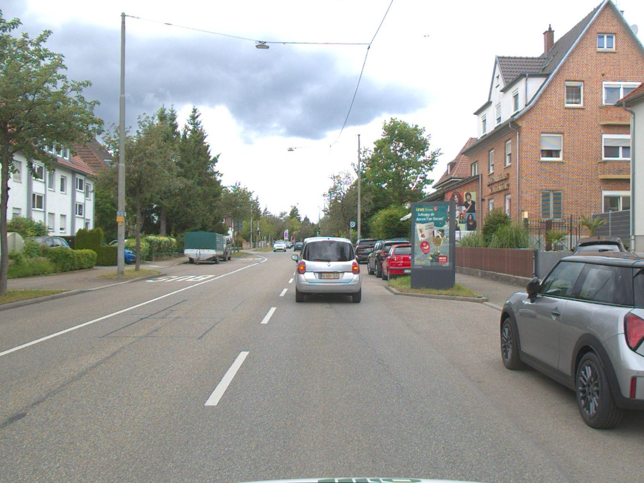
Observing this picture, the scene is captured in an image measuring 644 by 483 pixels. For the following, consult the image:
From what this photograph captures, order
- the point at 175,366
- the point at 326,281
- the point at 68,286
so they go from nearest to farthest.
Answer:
the point at 175,366 < the point at 326,281 < the point at 68,286

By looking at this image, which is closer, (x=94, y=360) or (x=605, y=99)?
(x=94, y=360)

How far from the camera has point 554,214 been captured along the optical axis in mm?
36399

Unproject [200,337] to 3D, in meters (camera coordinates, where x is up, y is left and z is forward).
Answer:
(-1.43, 1.90, 10.25)

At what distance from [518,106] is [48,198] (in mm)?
31791

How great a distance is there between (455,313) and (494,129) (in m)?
32.0

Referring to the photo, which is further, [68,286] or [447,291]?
[68,286]

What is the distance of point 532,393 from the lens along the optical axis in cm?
661

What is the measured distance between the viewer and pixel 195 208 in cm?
6134

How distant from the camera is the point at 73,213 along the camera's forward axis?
50132 millimetres

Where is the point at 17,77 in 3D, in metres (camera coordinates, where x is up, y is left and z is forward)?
(3.90, 7.59, 16.37)

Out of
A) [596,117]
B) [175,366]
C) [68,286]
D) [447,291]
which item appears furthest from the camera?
[596,117]

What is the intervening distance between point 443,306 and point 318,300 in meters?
3.22

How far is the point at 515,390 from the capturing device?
6.80 m

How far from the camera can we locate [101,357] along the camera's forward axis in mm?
8569

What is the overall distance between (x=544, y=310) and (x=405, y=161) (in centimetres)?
5927

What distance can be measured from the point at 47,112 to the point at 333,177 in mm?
44893

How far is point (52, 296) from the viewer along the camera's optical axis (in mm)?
17760

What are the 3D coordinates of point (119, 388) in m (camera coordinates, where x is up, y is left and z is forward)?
(-1.43, 2.07, 6.70)

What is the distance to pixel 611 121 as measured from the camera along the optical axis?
36212 mm

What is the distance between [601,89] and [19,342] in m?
35.0

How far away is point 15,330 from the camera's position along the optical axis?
37.0 feet

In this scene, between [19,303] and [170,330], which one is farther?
[19,303]
